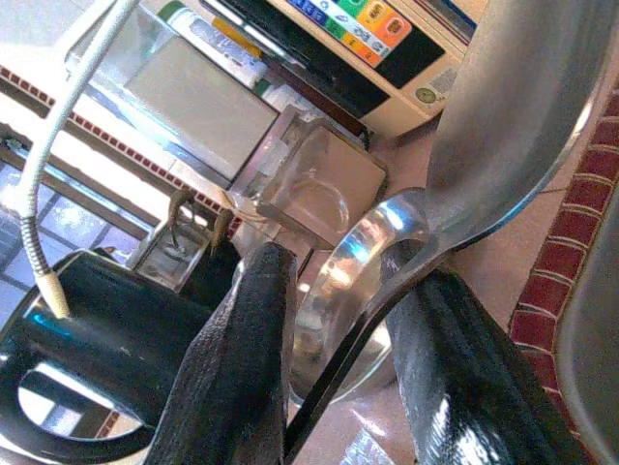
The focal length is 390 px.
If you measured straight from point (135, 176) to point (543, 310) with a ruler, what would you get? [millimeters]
859mm
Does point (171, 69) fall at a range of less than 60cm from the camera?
yes
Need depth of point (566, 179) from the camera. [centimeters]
21.5cm
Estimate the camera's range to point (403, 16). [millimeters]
297mm
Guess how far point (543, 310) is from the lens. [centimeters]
18.6cm
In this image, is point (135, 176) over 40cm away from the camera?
yes
